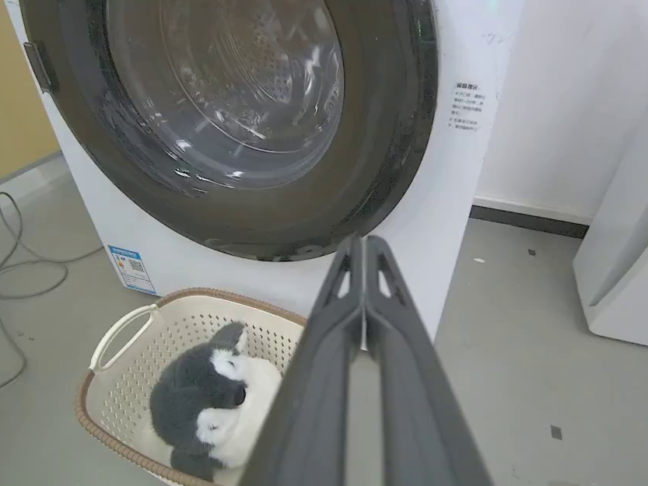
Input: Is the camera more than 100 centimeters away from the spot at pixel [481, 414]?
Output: no
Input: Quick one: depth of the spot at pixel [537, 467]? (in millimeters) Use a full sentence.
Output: From the lens, the spot at pixel [537, 467] is about 539 millimeters away.
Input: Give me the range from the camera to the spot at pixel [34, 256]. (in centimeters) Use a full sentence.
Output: From the lens, the spot at pixel [34, 256] is about 92.8 centimeters away.
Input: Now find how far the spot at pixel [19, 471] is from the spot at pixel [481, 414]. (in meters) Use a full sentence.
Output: Between the spot at pixel [481, 414] and the spot at pixel [19, 471], the distance is 0.685 meters.
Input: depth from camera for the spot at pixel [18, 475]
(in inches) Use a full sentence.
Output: Seen from the camera, the spot at pixel [18, 475] lies at a depth of 22.0 inches.
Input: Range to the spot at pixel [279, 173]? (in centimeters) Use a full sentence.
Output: In this image, the depth of the spot at pixel [279, 173] is roughly 50.9 centimeters.
